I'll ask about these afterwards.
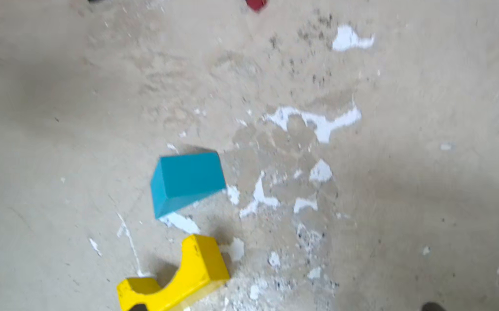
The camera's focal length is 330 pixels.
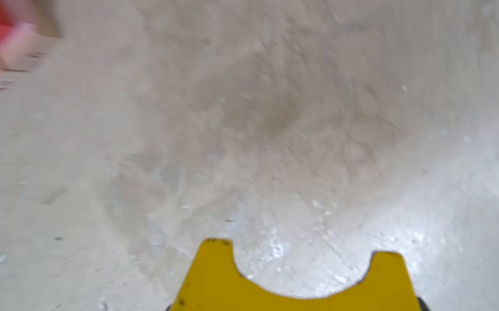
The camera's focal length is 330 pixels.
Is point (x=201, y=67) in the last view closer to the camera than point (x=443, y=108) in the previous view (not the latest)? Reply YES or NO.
YES
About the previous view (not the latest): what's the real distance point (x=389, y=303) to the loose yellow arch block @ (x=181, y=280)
around 118 mm
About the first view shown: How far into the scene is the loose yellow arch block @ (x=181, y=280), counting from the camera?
around 198 mm
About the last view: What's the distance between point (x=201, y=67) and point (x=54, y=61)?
around 80 mm
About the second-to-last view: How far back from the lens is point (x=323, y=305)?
around 192 mm
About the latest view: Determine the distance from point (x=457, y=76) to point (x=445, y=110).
around 14 mm
